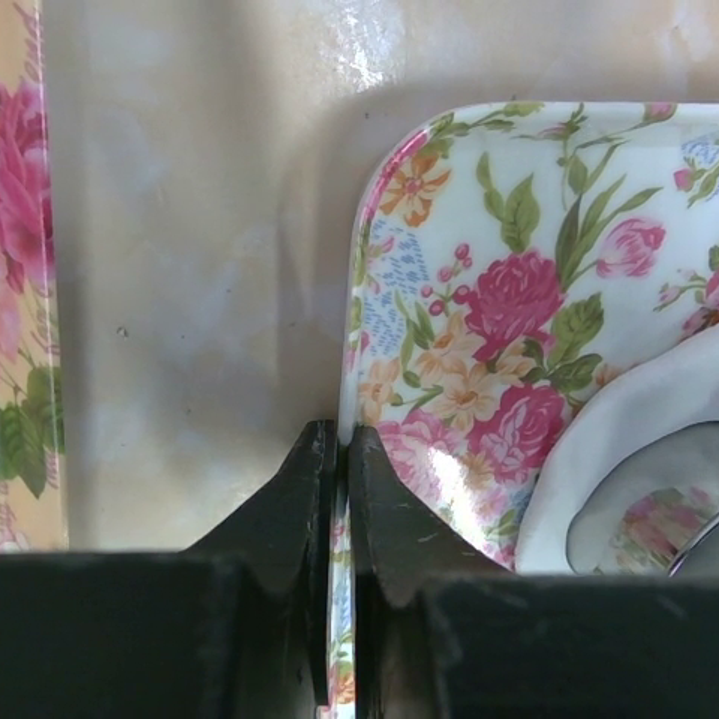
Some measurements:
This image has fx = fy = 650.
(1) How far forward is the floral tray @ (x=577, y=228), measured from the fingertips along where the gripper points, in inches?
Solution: Around 1.5 in forward.
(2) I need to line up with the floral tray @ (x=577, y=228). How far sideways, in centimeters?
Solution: Around 5.5 cm to the right.
